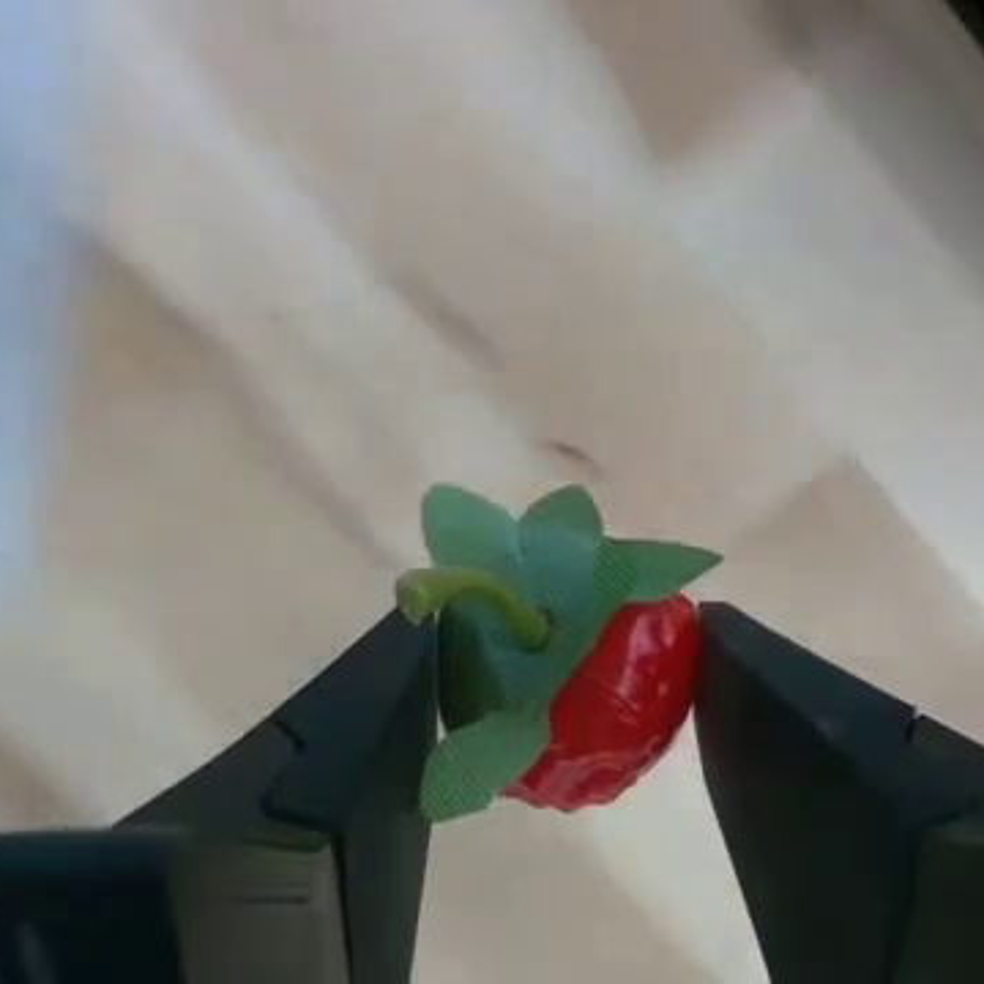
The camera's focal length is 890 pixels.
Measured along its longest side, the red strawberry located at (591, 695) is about three centimetres.
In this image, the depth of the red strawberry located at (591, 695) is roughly ten centimetres.
